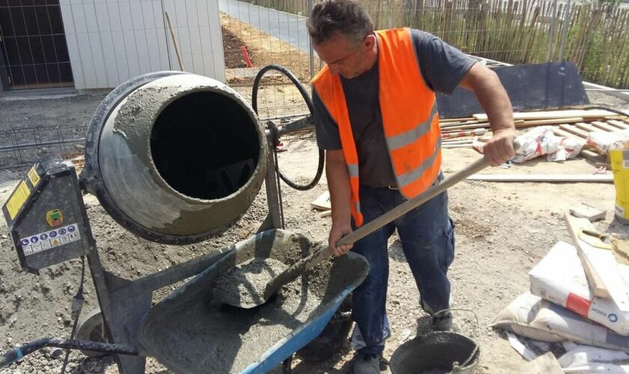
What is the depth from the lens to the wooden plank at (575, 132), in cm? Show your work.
Edge pixels: (560, 124), (587, 137)
Actual size parallel to the image plane ≈ 36.4 cm
Size in the image = √((587 - 560)² + (137 - 124)²) = 30 px
Focal length ≈ 510 px
Depth = focal length · actual size / size in the image = 510 · 36.4 / 30 = 618.8 cm
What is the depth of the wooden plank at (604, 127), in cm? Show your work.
Edge pixels: (591, 121), (616, 130)
Actual size parallel to the image plane ≈ 33.1 cm
Size in the image = √((616 - 591)² + (130 - 121)²) = 27 px
Depth = focal length · actual size / size in the image = 510 · 33.1 / 27 = 625.2 cm
